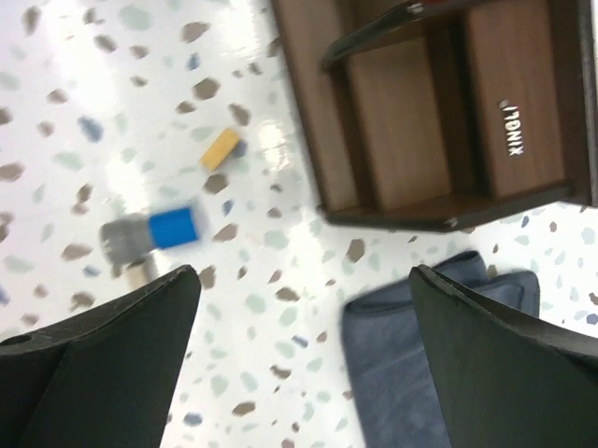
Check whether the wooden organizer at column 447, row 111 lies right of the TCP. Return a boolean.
true
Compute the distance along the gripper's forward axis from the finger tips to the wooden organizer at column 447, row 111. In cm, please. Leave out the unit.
10.2
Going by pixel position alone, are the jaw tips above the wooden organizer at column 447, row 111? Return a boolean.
false
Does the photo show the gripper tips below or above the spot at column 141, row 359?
above
